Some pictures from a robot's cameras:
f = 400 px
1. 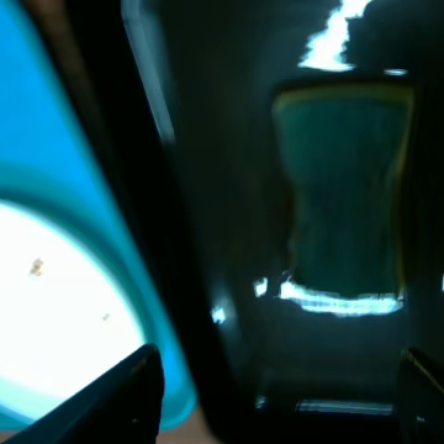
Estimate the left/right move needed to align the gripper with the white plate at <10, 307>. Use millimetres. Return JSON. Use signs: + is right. {"right_mm": -197}
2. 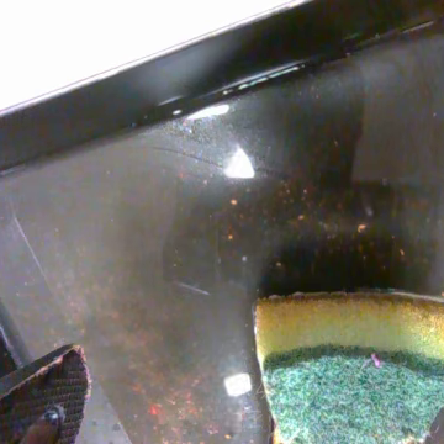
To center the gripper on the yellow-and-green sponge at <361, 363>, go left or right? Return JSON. {"result": "right"}
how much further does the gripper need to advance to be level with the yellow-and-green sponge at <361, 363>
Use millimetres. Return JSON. {"result_mm": 8}
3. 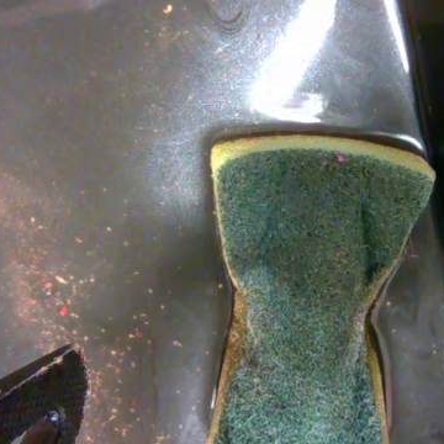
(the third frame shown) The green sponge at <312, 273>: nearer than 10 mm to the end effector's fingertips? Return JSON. {"result": false}
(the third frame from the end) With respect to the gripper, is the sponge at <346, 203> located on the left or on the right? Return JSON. {"result": "right"}
